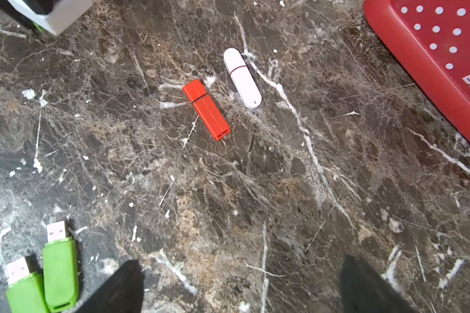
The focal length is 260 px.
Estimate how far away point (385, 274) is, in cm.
23.9
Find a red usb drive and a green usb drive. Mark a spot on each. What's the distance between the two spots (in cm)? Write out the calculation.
Red usb drive: pixel (194, 90), depth ~ 23.5 cm
Green usb drive: pixel (58, 252), depth ~ 18.5 cm
Offset in the image plane ~ 14.4 cm
Depth offset = 23.5 - 18.5 = 5.0 cm
Distance = sqrt(offset in the image plane**2 + depth offset**2) = sqrt(14.4**2 + 5.0**2) = 15.2 cm
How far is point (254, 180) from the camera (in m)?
0.235
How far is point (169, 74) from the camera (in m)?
0.241
